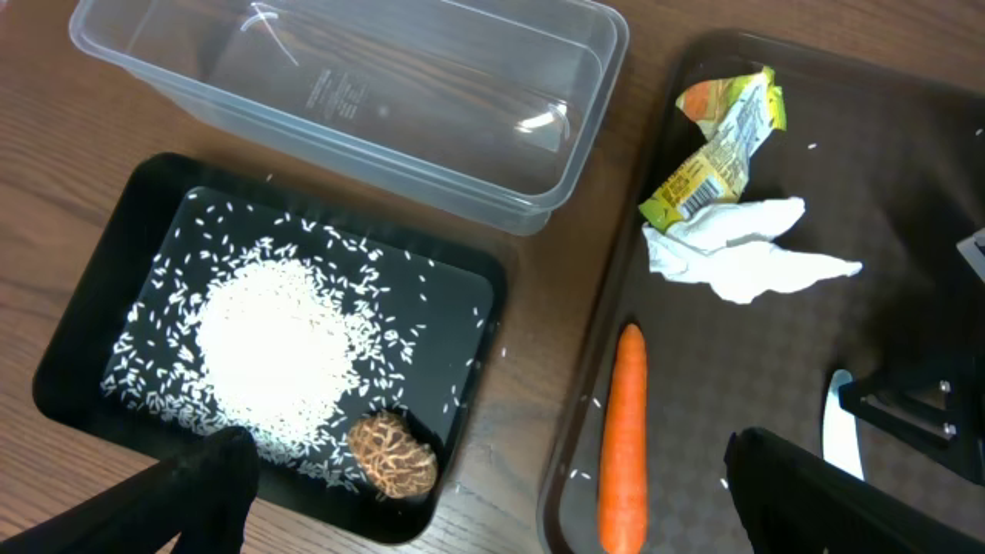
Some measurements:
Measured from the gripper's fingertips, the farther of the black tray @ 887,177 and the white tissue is the black tray.
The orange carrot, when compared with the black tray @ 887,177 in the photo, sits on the left.
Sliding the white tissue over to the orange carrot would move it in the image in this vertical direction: down.
